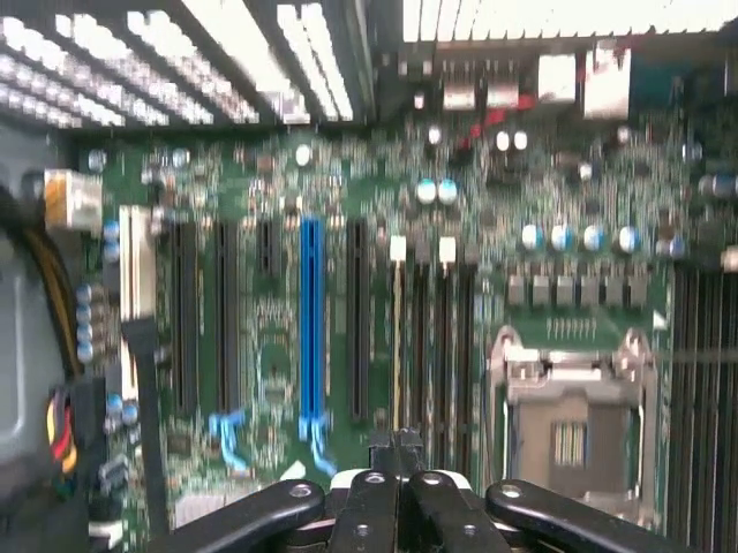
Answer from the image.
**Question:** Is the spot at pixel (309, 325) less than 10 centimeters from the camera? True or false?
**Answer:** False.

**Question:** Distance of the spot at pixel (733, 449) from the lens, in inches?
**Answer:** Around 7.7 inches.

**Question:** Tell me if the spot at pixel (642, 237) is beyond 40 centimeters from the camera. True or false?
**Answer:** False.

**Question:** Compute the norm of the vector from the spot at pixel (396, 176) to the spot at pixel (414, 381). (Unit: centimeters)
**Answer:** Looks like 9.3 centimeters.

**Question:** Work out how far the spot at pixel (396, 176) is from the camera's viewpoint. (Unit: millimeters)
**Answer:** The spot at pixel (396, 176) sits about 206 millimeters away.

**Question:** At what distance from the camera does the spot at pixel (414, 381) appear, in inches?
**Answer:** It's roughly 8.1 inches from the lens.

